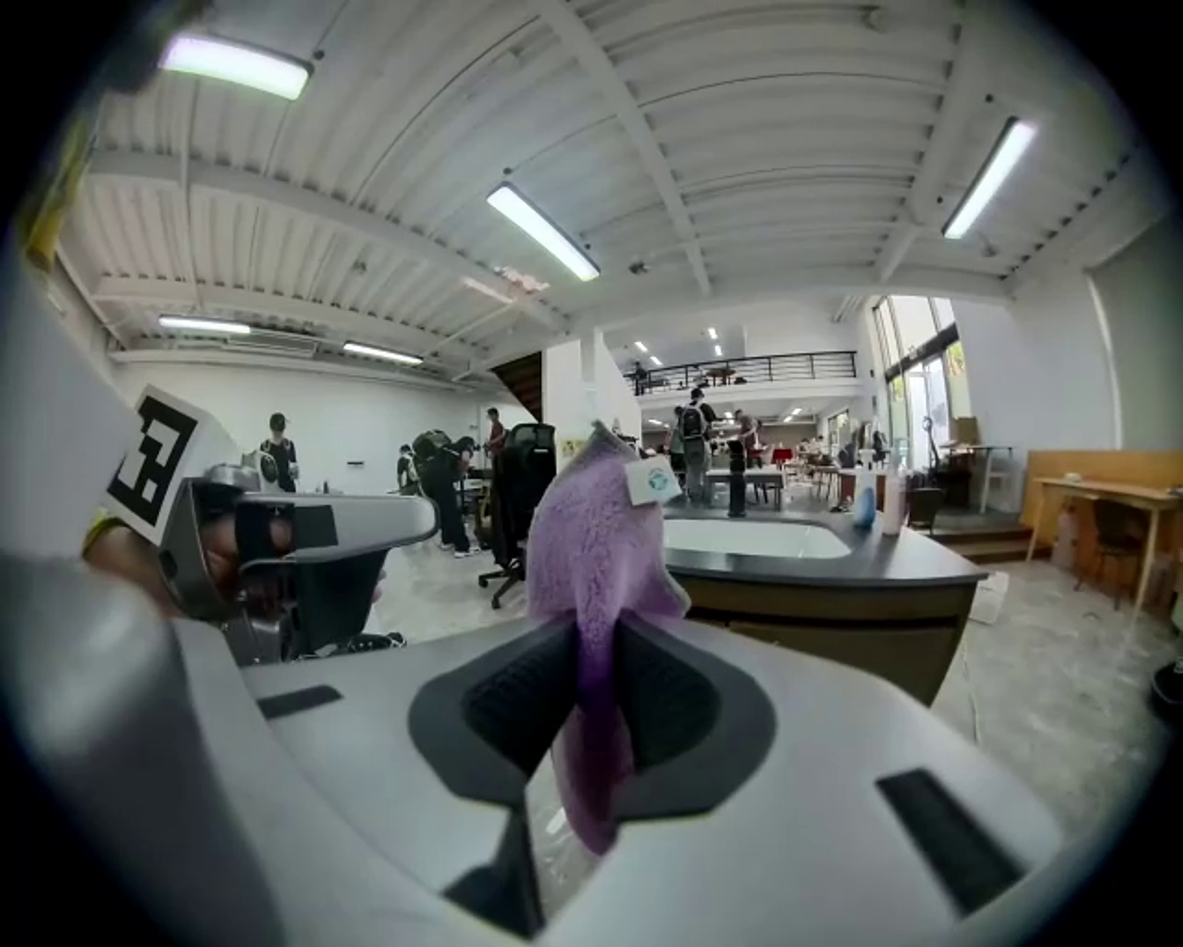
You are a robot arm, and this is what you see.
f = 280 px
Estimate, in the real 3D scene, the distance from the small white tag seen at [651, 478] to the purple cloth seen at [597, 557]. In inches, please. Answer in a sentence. The actual distance between the small white tag seen at [651, 478] and the purple cloth seen at [597, 557] is close to 1.5 inches.
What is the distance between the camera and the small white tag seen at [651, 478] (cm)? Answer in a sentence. The depth of the small white tag seen at [651, 478] is 11.3 centimeters.
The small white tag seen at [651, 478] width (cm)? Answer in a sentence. Width-wise, the small white tag seen at [651, 478] comes in at 1.9 centimeters.
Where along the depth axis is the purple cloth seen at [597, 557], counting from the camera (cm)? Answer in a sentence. In camera coordinates, the purple cloth seen at [597, 557] has a depth of 10.2 centimeters.
